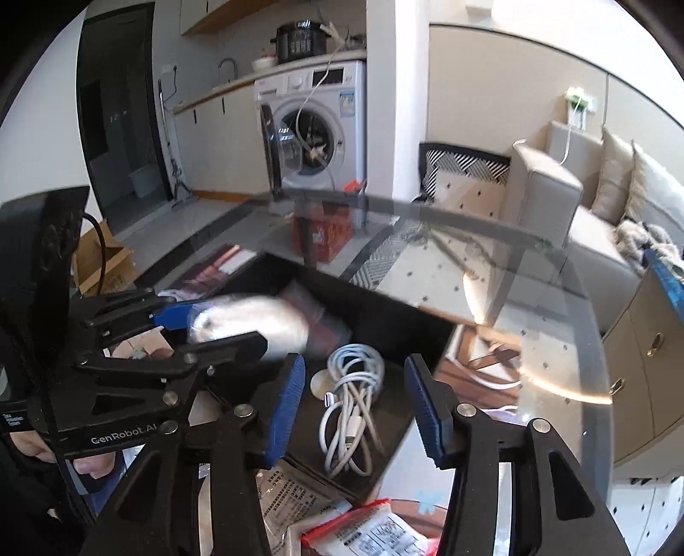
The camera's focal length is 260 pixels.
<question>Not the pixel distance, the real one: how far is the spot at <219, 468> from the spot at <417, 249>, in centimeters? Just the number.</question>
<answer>38.7</answer>
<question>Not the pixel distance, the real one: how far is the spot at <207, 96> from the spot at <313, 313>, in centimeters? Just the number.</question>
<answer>198.5</answer>
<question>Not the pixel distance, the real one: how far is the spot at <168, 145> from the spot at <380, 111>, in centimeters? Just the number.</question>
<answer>191.3</answer>
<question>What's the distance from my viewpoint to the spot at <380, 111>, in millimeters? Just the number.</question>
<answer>874</answer>
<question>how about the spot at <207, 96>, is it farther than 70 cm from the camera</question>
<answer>Yes</answer>
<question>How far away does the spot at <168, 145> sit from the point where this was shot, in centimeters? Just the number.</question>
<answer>154.7</answer>
